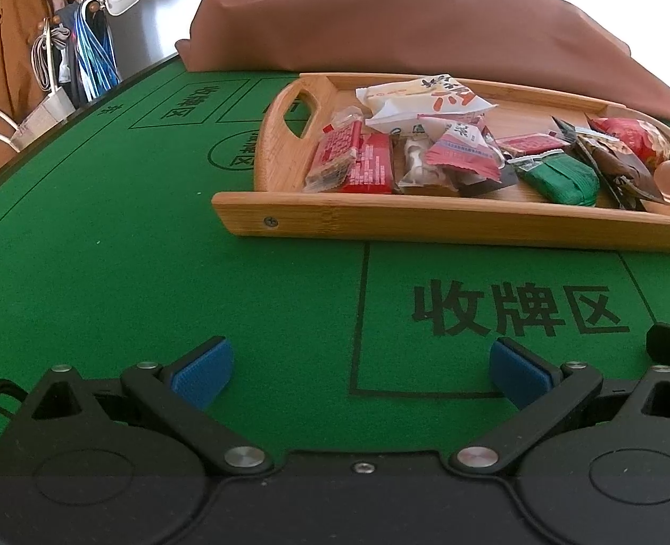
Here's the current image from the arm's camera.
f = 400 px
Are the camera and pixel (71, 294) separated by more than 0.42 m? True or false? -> false
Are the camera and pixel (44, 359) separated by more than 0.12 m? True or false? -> true
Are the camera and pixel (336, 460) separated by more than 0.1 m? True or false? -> false
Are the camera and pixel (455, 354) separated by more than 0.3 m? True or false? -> false
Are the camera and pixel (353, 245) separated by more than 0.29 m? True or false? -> false
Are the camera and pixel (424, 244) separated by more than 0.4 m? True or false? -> false
